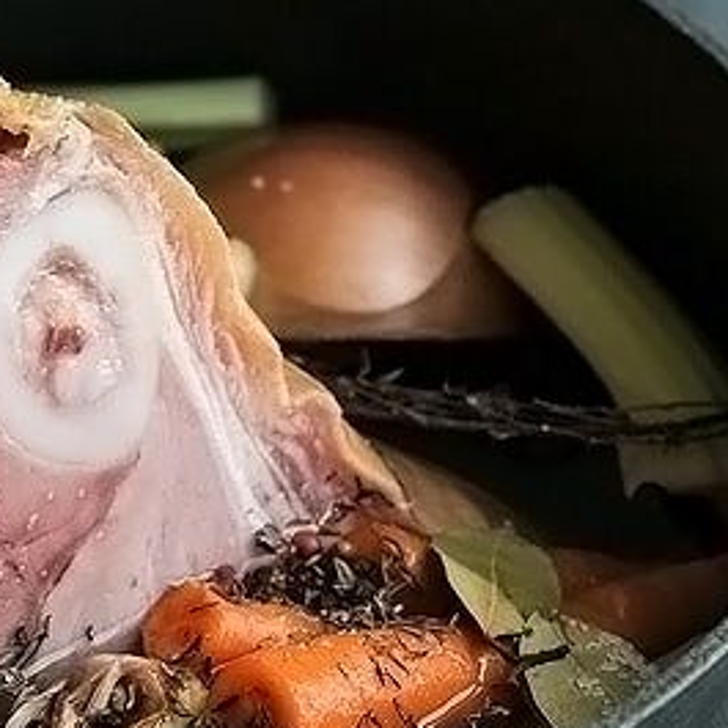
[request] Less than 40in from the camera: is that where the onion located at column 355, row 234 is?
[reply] yes
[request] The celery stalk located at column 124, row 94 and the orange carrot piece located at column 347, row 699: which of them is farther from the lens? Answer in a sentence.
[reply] The celery stalk is further.
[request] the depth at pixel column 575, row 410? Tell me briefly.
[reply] Roughly 31.4in.
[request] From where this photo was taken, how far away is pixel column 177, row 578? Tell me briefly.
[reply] 28.9in from the camera.
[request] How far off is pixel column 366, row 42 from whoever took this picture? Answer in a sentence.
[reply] I'd estimate 33.7in.
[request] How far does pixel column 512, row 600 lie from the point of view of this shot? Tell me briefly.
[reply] Maybe 28.9in.
